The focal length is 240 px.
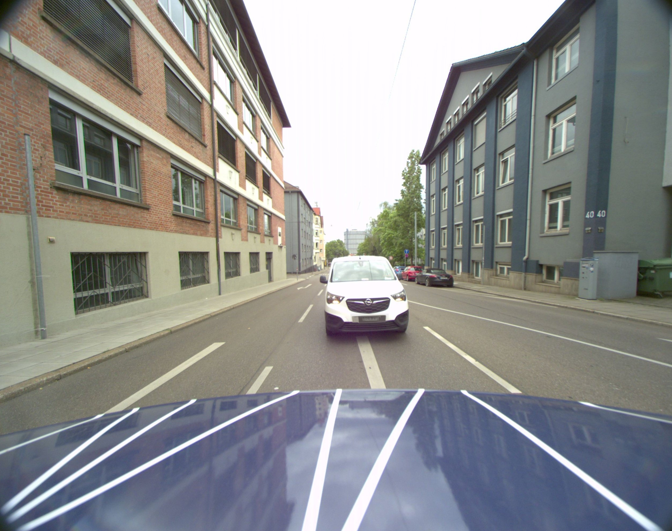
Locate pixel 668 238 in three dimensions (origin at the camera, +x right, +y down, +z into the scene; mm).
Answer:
(13522, -1083, 9695)

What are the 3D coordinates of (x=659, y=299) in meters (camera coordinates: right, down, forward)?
(11.89, 1.23, 8.72)

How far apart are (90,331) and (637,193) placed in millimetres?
19293

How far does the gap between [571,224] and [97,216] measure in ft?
57.7

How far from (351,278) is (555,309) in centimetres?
813

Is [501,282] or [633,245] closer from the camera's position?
[633,245]

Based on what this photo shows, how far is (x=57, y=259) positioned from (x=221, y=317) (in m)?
4.23

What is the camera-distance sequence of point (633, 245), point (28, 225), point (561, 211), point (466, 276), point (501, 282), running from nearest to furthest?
point (28, 225) < point (633, 245) < point (561, 211) < point (501, 282) < point (466, 276)

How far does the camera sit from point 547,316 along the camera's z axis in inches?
303

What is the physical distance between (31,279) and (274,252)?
18.9m

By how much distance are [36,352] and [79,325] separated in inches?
49.7

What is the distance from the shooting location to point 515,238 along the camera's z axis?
1409cm

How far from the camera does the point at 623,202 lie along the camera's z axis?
966cm

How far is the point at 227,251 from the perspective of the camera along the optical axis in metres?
14.1

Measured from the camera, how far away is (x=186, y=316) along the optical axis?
8.36 m

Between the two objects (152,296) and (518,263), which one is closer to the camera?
(152,296)

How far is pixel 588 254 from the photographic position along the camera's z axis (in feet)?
32.7

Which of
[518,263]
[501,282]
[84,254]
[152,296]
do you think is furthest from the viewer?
[501,282]

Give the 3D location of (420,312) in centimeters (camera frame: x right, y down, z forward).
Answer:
(287, 159, 823)

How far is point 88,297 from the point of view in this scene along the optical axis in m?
6.57

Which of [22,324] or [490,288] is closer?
[22,324]

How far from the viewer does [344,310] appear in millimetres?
4636

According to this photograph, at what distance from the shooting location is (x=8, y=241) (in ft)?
15.9
